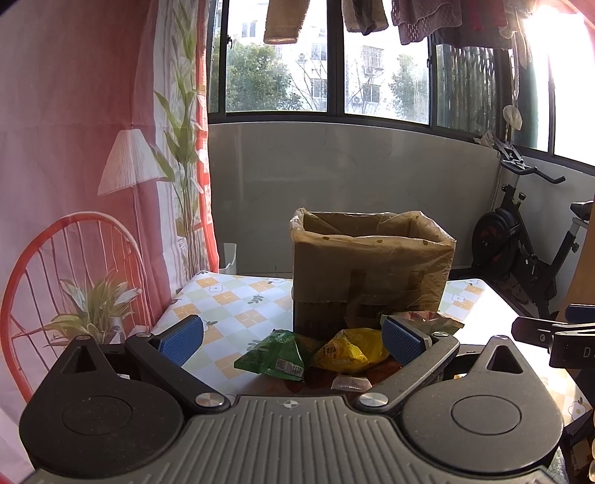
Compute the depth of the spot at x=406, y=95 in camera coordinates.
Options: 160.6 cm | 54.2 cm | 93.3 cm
160.6 cm
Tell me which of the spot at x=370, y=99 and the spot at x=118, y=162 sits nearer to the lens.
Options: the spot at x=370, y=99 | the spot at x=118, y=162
the spot at x=118, y=162
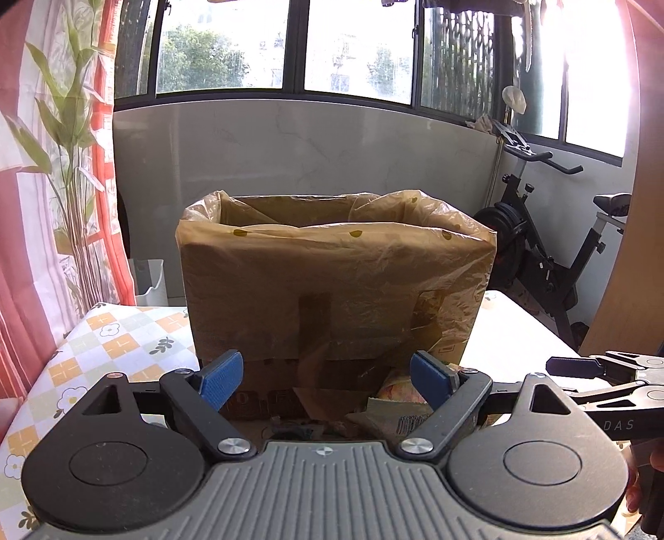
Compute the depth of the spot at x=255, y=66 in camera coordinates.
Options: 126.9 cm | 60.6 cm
126.9 cm
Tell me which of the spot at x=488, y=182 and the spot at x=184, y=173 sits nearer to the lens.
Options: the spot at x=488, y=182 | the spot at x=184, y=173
the spot at x=184, y=173
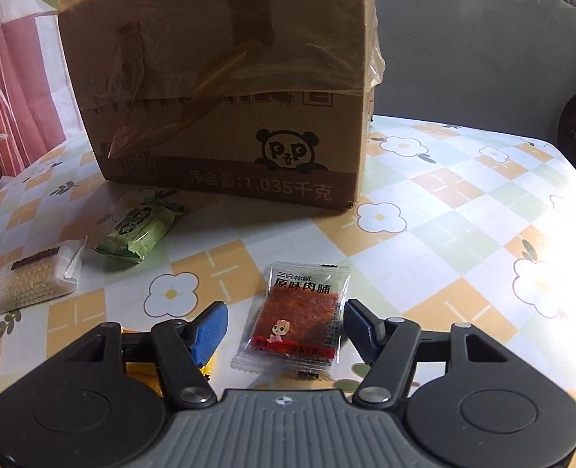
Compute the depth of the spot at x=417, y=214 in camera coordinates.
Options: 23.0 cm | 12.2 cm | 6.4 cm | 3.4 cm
23.0 cm
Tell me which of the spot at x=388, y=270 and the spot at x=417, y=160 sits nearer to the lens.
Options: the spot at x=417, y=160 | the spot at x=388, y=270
the spot at x=388, y=270
